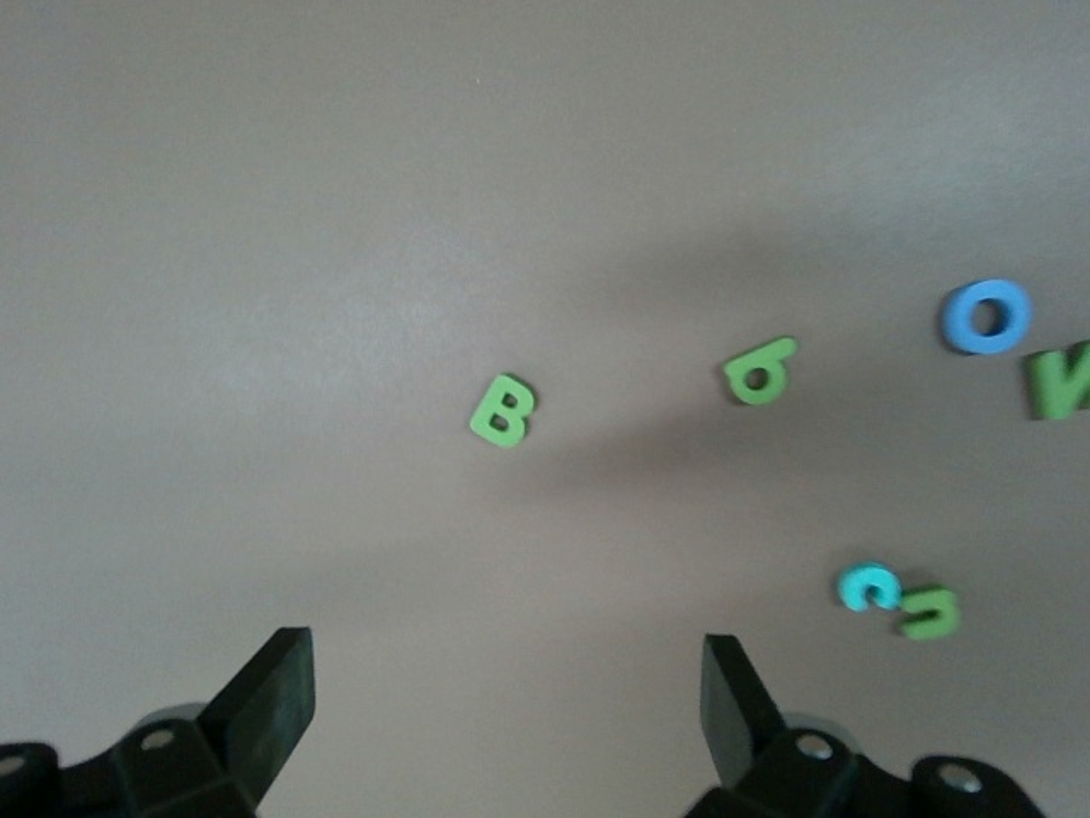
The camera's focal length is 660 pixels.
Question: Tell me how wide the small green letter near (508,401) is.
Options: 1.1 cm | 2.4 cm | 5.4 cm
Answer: 2.4 cm

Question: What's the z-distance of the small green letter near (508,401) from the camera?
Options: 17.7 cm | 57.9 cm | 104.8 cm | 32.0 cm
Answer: 32.0 cm

